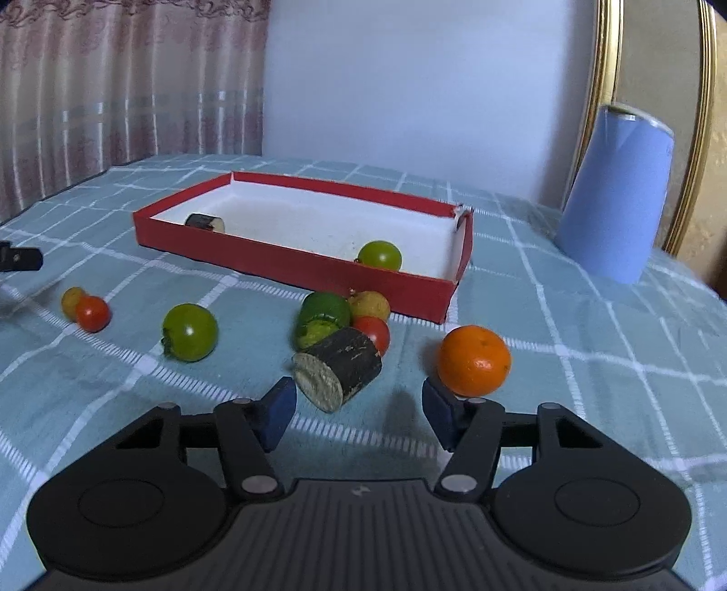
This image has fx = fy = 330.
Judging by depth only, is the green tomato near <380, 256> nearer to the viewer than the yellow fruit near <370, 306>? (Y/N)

N

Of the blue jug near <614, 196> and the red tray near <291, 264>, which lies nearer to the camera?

The red tray, I think.

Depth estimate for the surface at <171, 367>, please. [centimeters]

Estimated at 17.5 centimeters.

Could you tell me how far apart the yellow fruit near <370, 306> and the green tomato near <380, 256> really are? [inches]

About 2.3 inches, straight-line.

